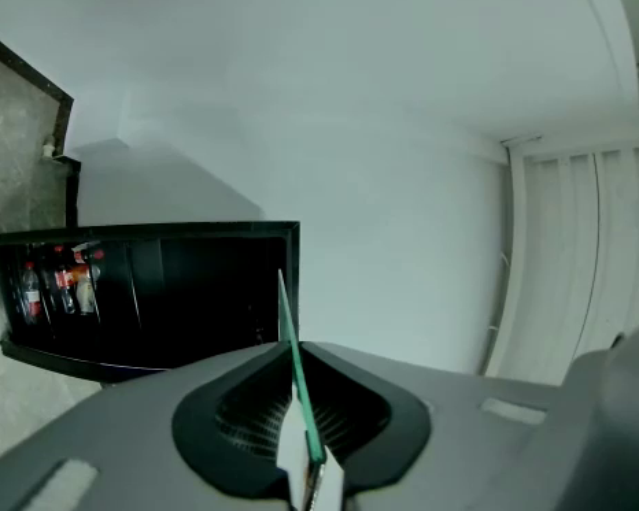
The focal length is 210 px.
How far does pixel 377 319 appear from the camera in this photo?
106.5 cm

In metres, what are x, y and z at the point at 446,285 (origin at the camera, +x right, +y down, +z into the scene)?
(0.790, 0.191, 1.194)

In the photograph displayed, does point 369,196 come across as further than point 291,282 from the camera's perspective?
Yes

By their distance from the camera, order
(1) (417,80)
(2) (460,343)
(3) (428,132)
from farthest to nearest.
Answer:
(2) (460,343) > (3) (428,132) > (1) (417,80)

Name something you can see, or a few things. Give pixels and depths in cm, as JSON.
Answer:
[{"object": "fridge", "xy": [152, 293], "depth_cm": 65.5}]

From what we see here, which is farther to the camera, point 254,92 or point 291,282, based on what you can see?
point 254,92

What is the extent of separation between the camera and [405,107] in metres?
0.901

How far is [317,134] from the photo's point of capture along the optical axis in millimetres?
838

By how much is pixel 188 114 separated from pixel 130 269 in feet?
2.232

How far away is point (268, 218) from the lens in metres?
0.833

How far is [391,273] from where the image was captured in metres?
1.050

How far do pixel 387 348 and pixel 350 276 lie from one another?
516 millimetres

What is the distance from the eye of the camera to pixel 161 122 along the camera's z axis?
24.63 inches

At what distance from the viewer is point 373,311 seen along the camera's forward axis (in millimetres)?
1049

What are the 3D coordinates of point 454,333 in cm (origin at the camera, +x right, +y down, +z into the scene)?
(95.4, 55.3, 129.7)

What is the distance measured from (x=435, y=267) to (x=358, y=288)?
514 mm

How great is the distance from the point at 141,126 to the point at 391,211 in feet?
4.014

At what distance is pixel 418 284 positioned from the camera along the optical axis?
1.118 meters
